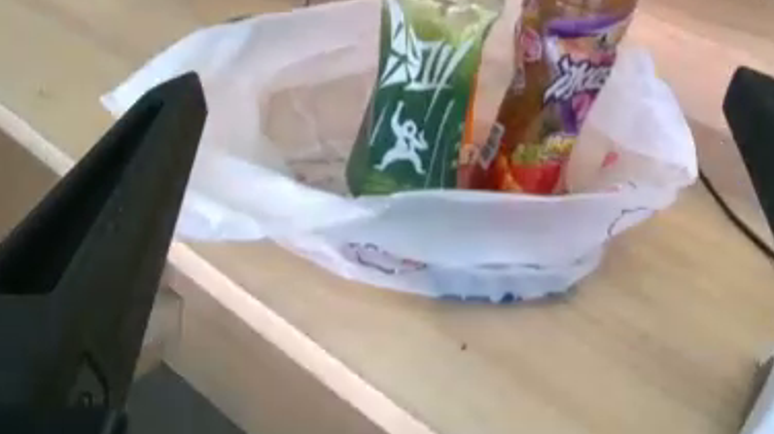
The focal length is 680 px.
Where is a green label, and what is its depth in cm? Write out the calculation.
Position in the image: (412, 126)
Endpoints: (373, 93), (467, 114)
Span in pixels = √((467 − 373)² + (114 − 93)²) = 96 px
True span ≈ 5.5 cm
Distance from the camera = focal length × true span ÷ span in pixels = 680 × 5.5 ÷ 96 = 39.0 cm
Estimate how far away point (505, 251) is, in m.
0.374
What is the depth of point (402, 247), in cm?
35.8
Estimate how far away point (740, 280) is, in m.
0.460
